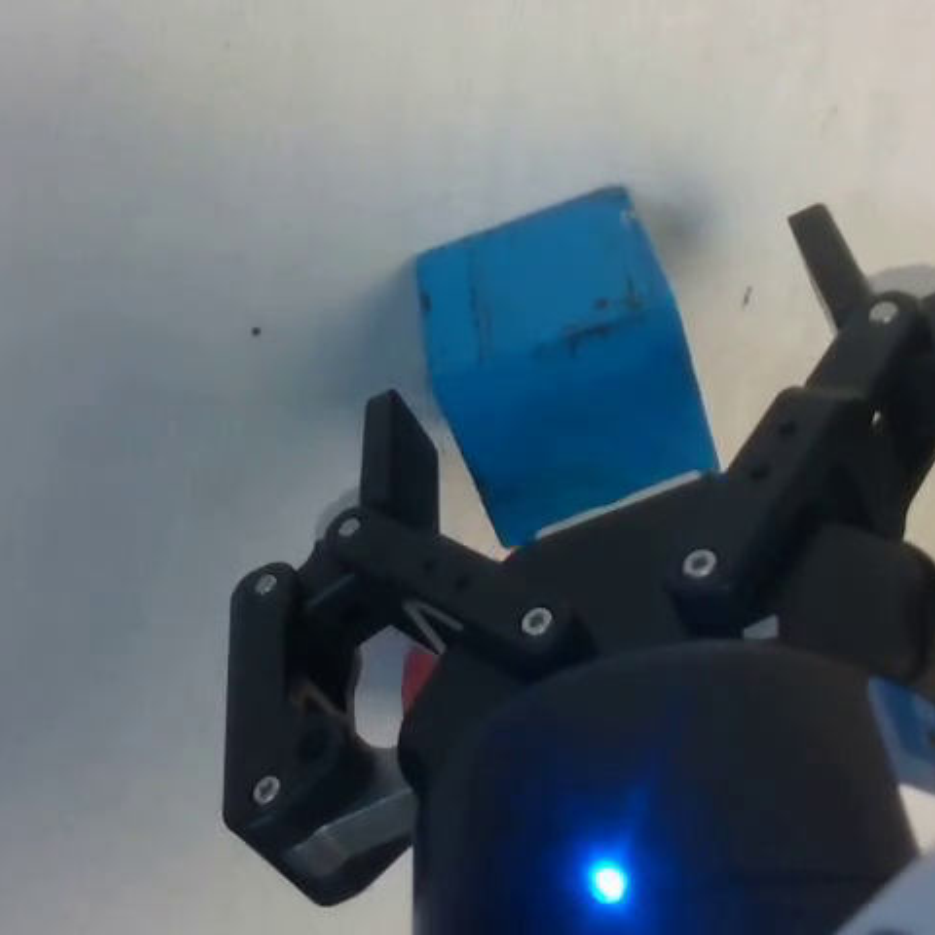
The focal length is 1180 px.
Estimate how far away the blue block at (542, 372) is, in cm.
22.5
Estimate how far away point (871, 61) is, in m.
0.244
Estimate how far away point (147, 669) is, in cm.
34.3
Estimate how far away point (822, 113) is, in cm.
25.1
